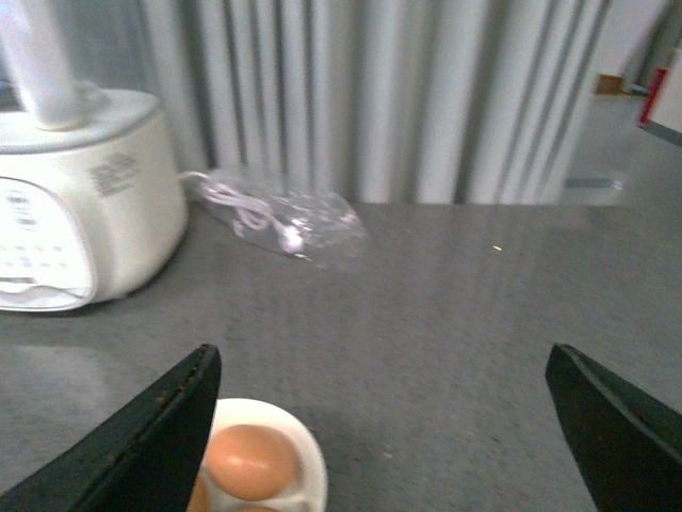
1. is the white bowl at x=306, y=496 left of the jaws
Yes.
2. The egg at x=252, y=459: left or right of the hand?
left
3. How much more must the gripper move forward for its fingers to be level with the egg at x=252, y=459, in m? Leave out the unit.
0.083
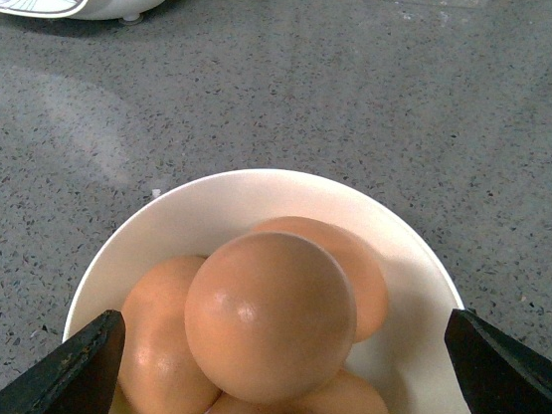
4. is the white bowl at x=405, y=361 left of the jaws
No.
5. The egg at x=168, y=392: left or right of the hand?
left
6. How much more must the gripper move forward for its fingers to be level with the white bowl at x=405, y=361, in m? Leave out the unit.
0.015
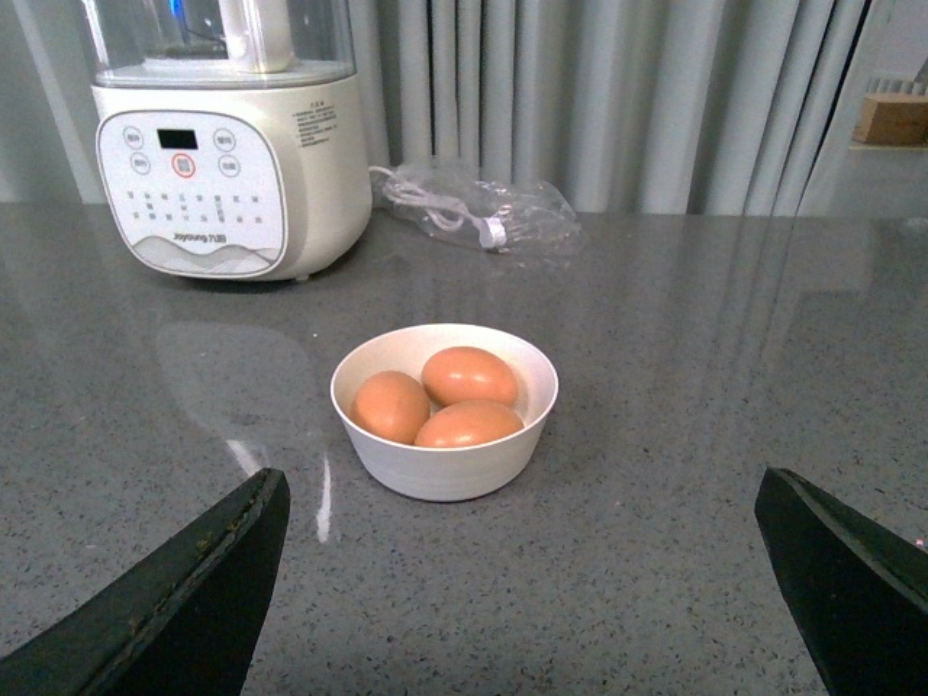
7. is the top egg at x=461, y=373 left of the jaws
Yes.
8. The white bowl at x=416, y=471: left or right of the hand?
left
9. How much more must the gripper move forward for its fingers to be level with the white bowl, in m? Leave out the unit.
0.130
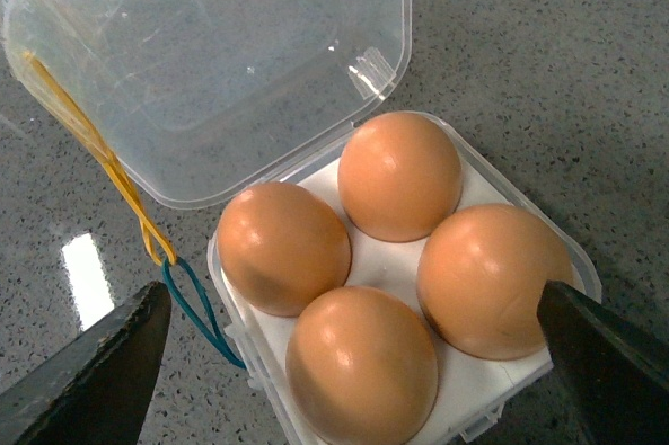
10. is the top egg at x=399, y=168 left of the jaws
No.
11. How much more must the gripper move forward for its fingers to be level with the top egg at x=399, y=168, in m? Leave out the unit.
0.046
